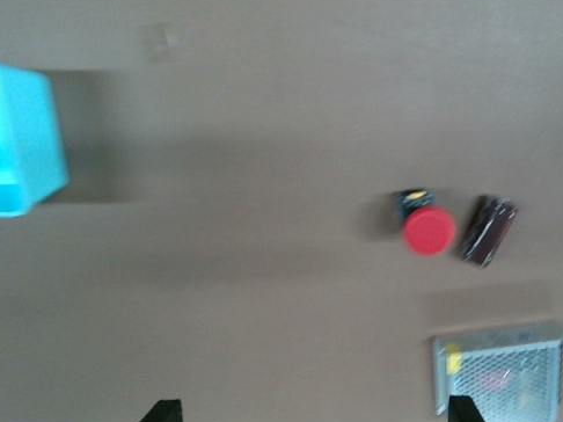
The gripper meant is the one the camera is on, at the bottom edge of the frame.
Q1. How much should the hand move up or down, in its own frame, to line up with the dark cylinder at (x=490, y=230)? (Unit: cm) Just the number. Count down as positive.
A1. -4.8

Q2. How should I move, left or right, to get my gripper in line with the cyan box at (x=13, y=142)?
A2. left

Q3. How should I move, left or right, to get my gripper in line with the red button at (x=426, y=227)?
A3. right

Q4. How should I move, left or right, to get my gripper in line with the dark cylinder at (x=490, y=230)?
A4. right

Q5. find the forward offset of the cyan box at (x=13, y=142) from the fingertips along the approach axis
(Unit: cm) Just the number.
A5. 16.1

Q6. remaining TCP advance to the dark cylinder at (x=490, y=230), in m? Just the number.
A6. 0.242

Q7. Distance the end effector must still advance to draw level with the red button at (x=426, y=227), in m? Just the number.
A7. 0.183

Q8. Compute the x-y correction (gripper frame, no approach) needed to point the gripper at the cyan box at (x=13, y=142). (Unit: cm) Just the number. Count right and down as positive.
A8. [-22.6, -11.6]

